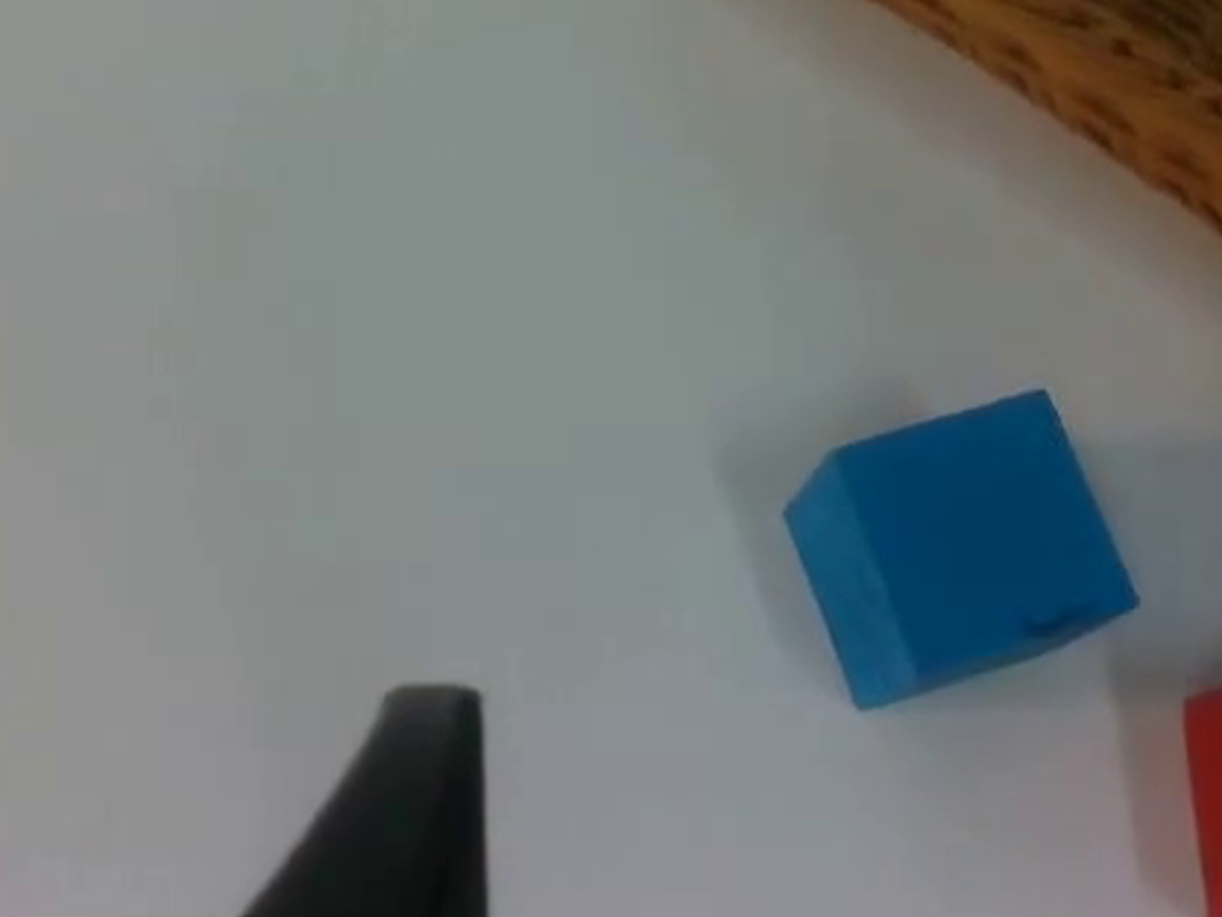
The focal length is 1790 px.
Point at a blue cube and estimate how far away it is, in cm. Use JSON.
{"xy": [950, 537], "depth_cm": 36.7}
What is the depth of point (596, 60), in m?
0.455
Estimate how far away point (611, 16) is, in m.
0.461
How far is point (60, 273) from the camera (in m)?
0.421
